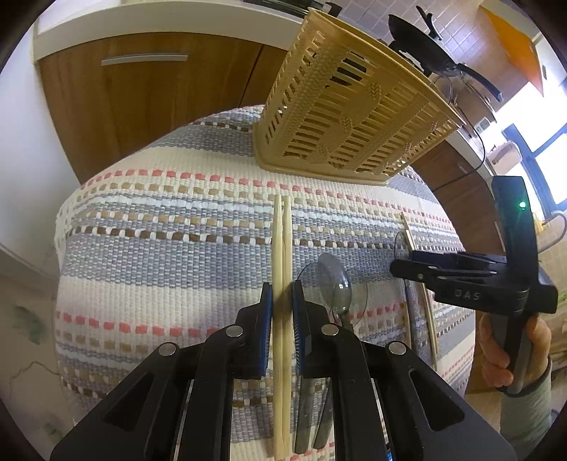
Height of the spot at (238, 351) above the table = 8.0 cm.
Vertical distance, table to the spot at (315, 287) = 0.0 cm.
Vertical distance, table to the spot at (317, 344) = 9.1 cm.
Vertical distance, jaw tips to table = 3.4 cm.
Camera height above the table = 15.9 cm.
